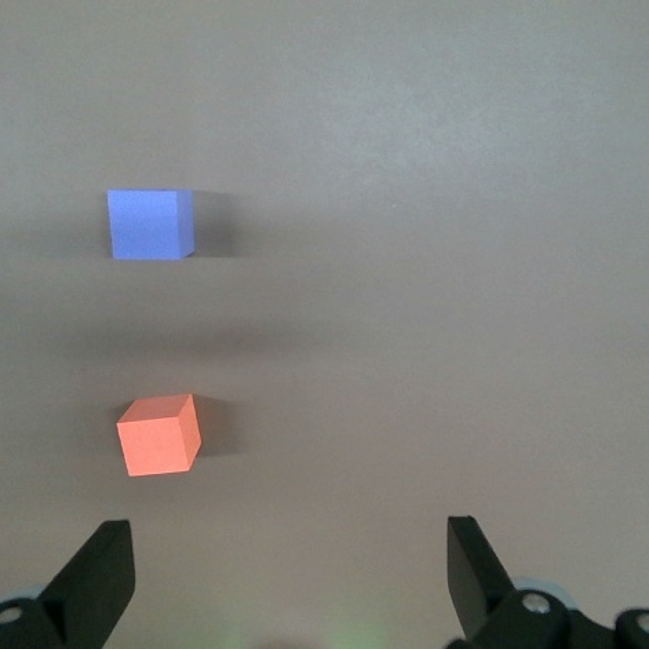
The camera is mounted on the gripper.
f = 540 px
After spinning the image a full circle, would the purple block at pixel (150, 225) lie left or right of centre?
left
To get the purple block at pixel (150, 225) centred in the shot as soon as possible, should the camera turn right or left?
left
